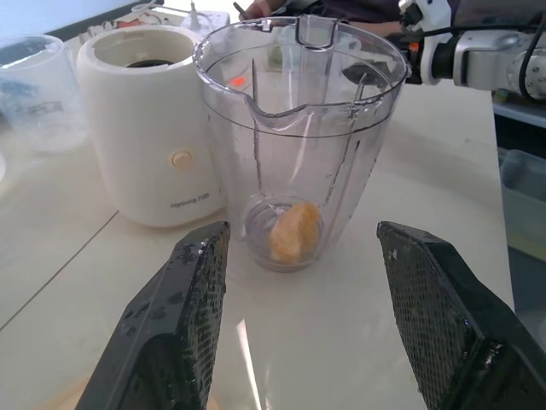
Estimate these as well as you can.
> Say the depth of the spot at pixel 308,82.
About 27.5 cm from the camera.
> what is distance of the spot at pixel 311,94 to the camera
Somewhere near 28.1 cm.
> Is the spot at pixel 468,289 less than 4 cm from the camera? (Y/N)
N.
